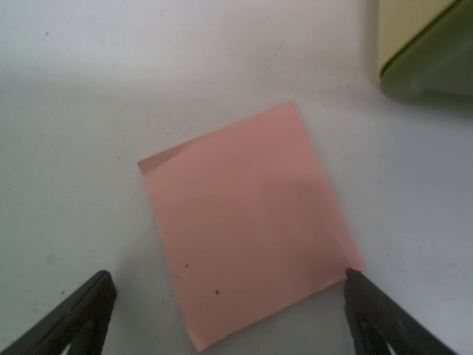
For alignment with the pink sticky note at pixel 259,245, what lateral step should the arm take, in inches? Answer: right: 0.4
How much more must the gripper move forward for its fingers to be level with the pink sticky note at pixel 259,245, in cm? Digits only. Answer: 0.9
